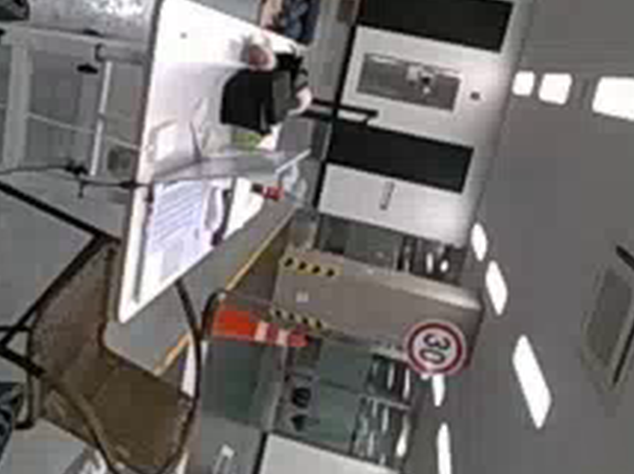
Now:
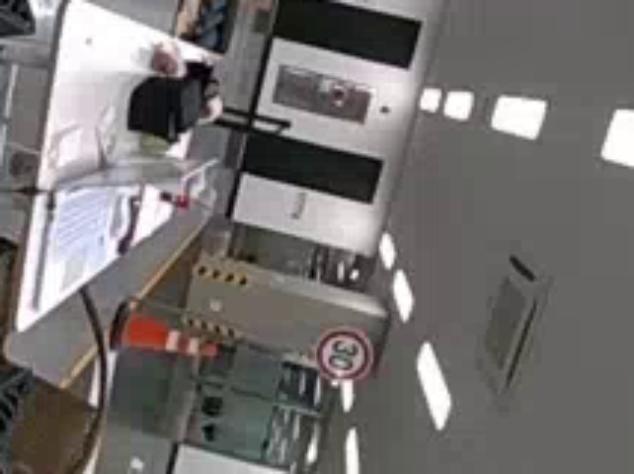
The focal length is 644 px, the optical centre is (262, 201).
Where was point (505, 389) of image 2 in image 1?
[611, 387]
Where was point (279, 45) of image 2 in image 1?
[364, 34]
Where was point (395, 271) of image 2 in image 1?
[488, 262]
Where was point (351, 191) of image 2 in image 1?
[440, 180]
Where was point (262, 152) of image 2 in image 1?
[348, 143]
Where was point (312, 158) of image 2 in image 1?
[399, 147]
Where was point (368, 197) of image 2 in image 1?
[458, 186]
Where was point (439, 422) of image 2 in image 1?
[538, 420]
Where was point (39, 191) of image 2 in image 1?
[139, 184]
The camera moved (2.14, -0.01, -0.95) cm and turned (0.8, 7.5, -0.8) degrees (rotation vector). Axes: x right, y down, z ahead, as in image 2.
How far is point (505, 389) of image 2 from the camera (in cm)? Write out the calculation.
In image 1: (611, 387)
Lens distortion: small
With the camera's turn undone = (611, 387) rotated by (-0.8, -7.5, 0.8) degrees = (507, 390)
Shift in x = 507 - 505 = 2 px, too small to triangulate
Depth by eye ≈ 401.7 cm
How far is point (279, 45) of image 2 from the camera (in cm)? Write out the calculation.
In image 1: (364, 34)
Lens distortion: small
With the camera's turn undone = (364, 34) rotated by (-0.8, -7.5, 0.8) degrees = (281, 46)
Shift in x = 281 - 279 = 2 px, too small to triangulate
Depth by eye ≈ 945.1 cm
